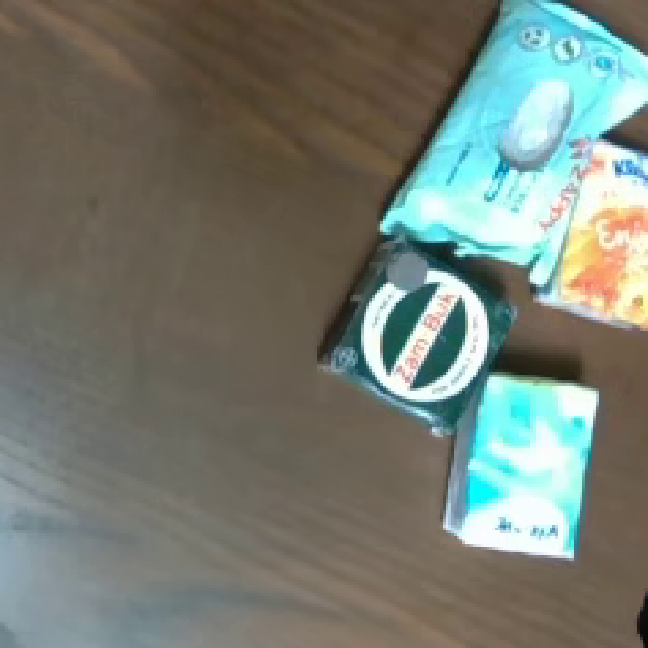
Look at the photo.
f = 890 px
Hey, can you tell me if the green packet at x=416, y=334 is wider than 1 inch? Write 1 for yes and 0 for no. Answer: 1
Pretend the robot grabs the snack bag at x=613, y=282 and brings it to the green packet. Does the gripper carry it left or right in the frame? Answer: left
